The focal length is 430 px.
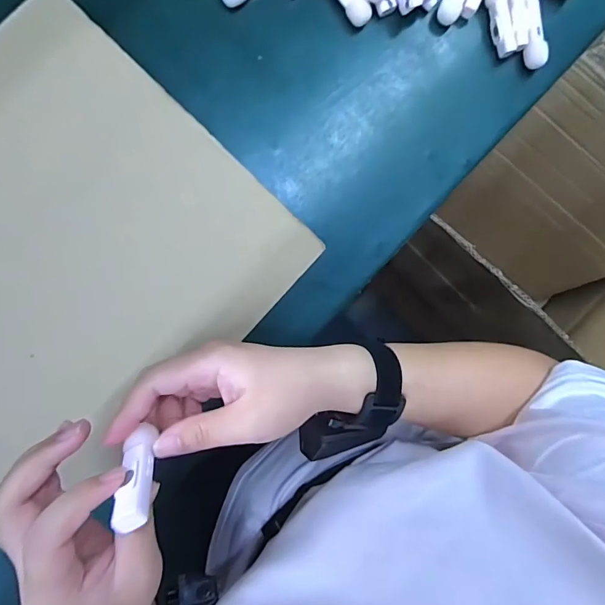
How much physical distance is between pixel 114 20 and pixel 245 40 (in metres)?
0.104

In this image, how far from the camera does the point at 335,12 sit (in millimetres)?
377

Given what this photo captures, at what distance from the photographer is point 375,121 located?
1.277 ft

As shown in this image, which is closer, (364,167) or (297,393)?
(297,393)

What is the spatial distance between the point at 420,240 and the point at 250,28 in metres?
0.365

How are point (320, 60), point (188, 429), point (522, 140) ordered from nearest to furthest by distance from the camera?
point (188, 429) → point (320, 60) → point (522, 140)

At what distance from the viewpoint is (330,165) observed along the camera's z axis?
386mm

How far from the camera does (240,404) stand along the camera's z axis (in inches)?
9.89

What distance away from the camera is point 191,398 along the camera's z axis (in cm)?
30.9

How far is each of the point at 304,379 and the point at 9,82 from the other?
1.003 feet

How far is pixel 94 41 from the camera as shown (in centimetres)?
32.7

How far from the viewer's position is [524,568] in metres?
0.200

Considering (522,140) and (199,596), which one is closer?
(199,596)

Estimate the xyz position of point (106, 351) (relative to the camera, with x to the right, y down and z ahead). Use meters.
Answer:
(-0.186, 0.046, 0.403)

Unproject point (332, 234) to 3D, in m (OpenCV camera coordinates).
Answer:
(0.027, -0.063, 0.390)

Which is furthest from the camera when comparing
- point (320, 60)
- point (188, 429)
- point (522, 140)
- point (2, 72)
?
point (522, 140)

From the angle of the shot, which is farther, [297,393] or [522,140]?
[522,140]

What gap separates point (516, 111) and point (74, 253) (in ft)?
1.424

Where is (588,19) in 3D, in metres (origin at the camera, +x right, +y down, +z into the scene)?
(0.290, -0.288, 0.431)

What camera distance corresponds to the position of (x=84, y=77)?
0.327 metres

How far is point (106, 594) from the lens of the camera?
22.9cm

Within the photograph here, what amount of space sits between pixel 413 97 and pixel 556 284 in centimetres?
50.8

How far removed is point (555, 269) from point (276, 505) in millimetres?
595
